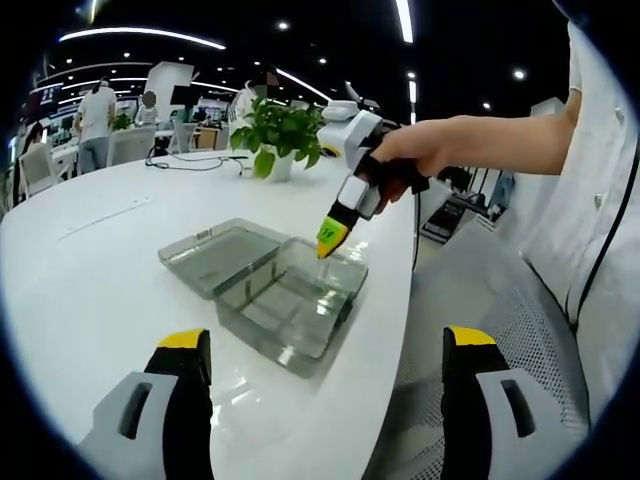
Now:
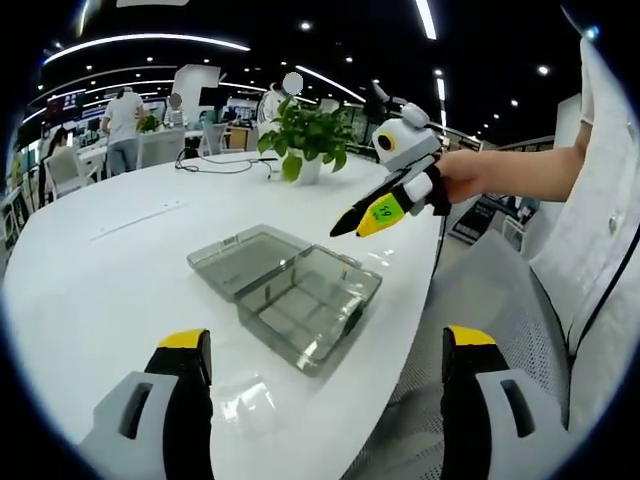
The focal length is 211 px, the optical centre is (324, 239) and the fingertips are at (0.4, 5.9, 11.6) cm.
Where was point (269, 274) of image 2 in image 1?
[248, 269]
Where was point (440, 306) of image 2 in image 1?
[425, 300]
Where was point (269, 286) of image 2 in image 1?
[249, 281]
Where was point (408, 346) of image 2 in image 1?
[400, 341]
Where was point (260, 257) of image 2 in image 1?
[237, 251]
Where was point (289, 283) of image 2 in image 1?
[270, 278]
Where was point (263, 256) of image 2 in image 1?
[240, 250]
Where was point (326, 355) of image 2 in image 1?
[322, 353]
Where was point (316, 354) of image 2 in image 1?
[310, 352]
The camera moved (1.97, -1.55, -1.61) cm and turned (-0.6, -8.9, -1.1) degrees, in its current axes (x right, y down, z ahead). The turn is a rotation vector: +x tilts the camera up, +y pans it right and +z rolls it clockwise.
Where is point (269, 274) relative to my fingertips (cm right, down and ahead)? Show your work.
Same point in image 1: (248, 269)
Lens distortion: small
Without the rotation = (248, 269) rotated by (0.6, 8.9, 1.1) degrees = (283, 264)
Disparity in x = 283 − 269 = 14 px
Pixels from centre = 283 − 324 = -41 px
Depth = (focal length × move right − pixels from centre × move ahead) / disparity = (211 × 1.97 − (-41) × (-1.61)) / 14 = (415.67 − 66.01) / 14 = 349.66 / 14 = 25.0 cm
Right of the camera ≈ -6.8 cm
Down from the camera ≈ 4.3 cm
Offset = (right, down, depth) − fingertips = (-6.8, 4.3, 25.0) − (0.4, 5.9, 11.6) = (-7.2, -1.6, 13.4) cm
Between the fingers? no
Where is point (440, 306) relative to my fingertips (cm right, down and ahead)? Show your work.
Same point in image 1: (425, 300)
Lens distortion: too large to triangulate
Depth by eye ≈ 29.7 cm
Right of the camera ≈ 19.0 cm
Down from the camera ≈ 11.1 cm
Offset = (right, down, depth) − fingertips = (19.0, 11.1, 29.7) − (0.4, 5.9, 11.6) = (18.6, 5.2, 18.1) cm
Between the fingers? no
